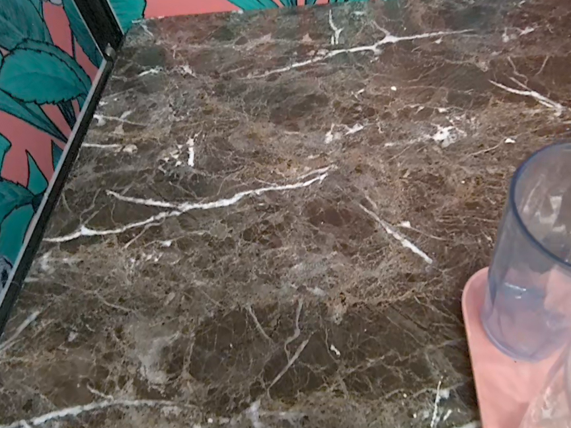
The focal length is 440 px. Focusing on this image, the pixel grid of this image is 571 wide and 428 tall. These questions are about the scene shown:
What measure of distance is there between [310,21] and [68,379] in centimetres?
47.1

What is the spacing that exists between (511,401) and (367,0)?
0.493 metres

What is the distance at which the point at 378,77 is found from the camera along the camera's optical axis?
0.512 m

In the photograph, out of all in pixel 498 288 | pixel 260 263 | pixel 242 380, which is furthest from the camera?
pixel 260 263

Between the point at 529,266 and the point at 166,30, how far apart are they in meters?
0.558

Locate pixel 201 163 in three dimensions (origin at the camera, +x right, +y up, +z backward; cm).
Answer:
(-8.6, 4.9, -47.7)

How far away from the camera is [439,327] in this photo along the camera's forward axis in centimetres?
34.0

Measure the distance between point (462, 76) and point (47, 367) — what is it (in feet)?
1.590

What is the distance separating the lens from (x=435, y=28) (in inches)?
21.50

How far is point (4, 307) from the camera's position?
18.44 inches

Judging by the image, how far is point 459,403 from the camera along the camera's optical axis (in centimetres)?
30.8

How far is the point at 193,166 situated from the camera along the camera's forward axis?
18.77 inches

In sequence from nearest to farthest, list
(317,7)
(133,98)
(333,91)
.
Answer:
(333,91) < (133,98) < (317,7)

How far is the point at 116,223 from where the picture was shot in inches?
17.68

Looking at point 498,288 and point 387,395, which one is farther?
point 387,395

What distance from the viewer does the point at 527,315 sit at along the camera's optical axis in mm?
257

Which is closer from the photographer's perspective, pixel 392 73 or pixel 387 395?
pixel 387 395

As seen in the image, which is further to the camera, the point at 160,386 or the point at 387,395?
the point at 160,386

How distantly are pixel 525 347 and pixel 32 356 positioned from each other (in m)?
0.383

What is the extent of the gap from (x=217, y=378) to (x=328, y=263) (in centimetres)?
12.6

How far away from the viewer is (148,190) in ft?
1.532

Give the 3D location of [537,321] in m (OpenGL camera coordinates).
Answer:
(0.150, -0.060, -0.254)

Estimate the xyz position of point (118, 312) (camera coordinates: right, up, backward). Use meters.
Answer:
(-0.142, -0.080, -0.393)
